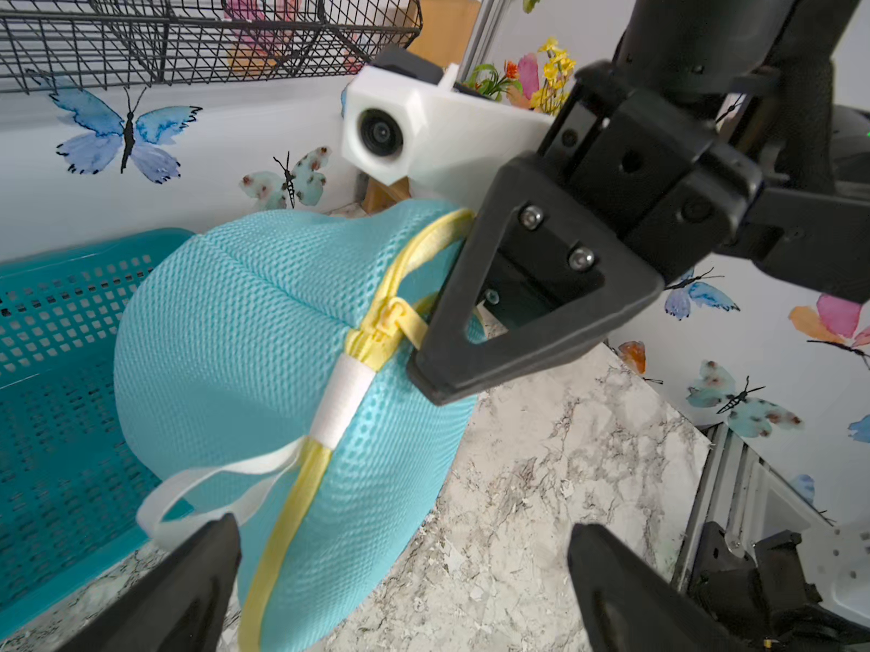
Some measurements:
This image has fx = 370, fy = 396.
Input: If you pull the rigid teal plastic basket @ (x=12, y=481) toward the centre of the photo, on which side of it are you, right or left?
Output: right
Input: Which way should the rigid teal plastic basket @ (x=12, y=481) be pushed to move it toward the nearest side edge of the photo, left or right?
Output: left
